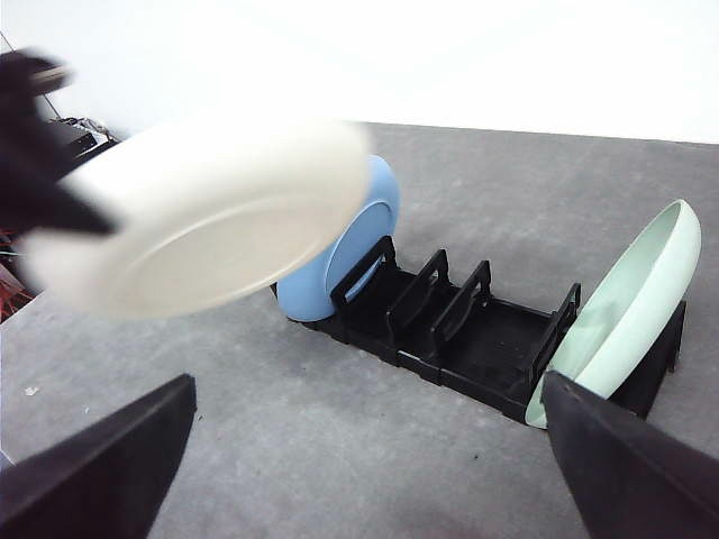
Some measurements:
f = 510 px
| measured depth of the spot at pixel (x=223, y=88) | 47.8 inches |
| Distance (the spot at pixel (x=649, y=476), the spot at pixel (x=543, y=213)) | 24.0 inches |
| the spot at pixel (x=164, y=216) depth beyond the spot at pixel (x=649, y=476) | 6.8 inches |
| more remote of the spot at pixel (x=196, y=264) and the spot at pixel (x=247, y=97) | the spot at pixel (x=247, y=97) |
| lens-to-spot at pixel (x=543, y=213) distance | 25.8 inches |
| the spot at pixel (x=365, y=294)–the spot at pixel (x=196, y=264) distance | 12.0 inches |
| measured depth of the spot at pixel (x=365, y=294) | 23.4 inches |
